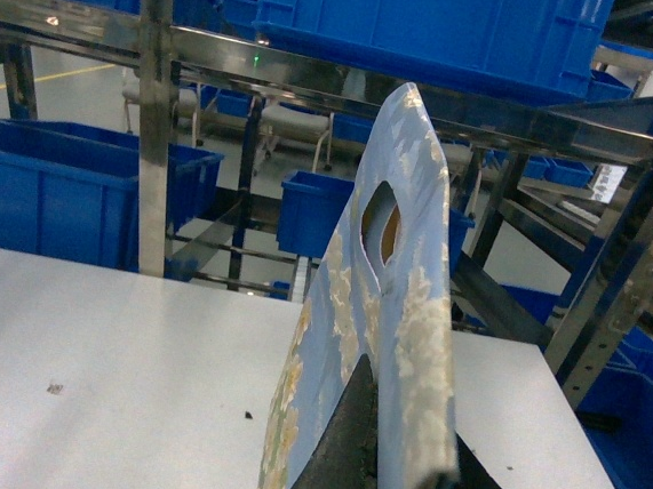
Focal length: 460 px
Roughly how far is the surface at <539, 458> from the surface at <206, 377> in the actual scene? About 15.9 inches
What's the depth of the surface at <652, 207> in this frame? About 24.4 inches
I'm trying to tell which is farther from the camera, the surface at <206, 377> or the surface at <46, 207>. The surface at <46, 207>
Range to the surface at <464, 296>? About 46.2 inches
